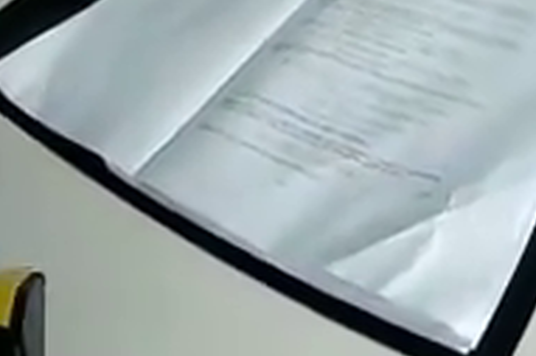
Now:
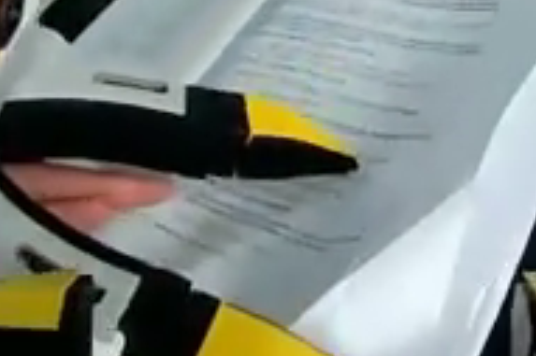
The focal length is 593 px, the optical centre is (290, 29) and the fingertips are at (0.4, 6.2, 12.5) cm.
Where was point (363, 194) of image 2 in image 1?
[430, 140]
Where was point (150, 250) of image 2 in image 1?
[236, 167]
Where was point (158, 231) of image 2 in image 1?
[244, 148]
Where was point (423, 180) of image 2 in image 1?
[479, 138]
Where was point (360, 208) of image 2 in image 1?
[429, 151]
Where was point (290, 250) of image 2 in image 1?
[376, 176]
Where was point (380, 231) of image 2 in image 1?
[448, 174]
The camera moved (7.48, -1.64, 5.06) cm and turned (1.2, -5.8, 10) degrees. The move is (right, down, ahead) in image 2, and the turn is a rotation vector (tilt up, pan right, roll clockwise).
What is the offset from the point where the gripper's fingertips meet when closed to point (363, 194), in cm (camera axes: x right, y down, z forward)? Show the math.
In image 1: (430, 140)
Lens distortion: small
With the camera's turn undone = (430, 140) rotated by (-1.2, 5.8, -10) degrees = (515, 124)
Shift in x = 515 - 363 = 152 px
Pixels from centre = 515 - 290 = 225 px
Depth = (focal length * move right - pixels from centre * move ahead) / shift = (593 * 7.48 - 225 * 5.06) / 152 = (4435.64 - 1138.5) / 152 = 3297.14 / 152 = 21.7 cm
Right of the camera ~ 2.8 cm
Down from the camera ~ 6.3 cm
From the fingertips = (right, down, depth) - fingertips = (2.8, 6.3, 21.7) - (0.4, 6.2, 12.5) = (2.4, 0.1, 9.2) cm
Is that point where the fingertips would close? no
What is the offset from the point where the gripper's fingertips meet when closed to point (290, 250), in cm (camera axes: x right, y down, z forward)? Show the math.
In image 1: (376, 176)
Lens distortion: large, but it mostly cancels out here
With the camera's turn undone = (376, 176) rotated by (-1.2, 5.8, -10) degrees = (465, 170)
Shift in x = 465 - 290 = 175 px
Pixels from centre = 465 - 290 = 175 px
Depth = (focal length * move right - pixels from centre * move ahead) / shift = (593 * 7.48 - 175 * 5.06) / 175 = (4435.64 - 885.5) / 175 = 3550.14 / 175 = 20.3 cm
Right of the camera ~ 0.0 cm
Down from the camera ~ 8.0 cm
From the fingertips = (right, down, depth) - fingertips = (0.0, 8.0, 20.3) - (0.4, 6.2, 12.5) = (-0.4, 1.8, 7.8) cm
Is that point where the fingertips would close? no
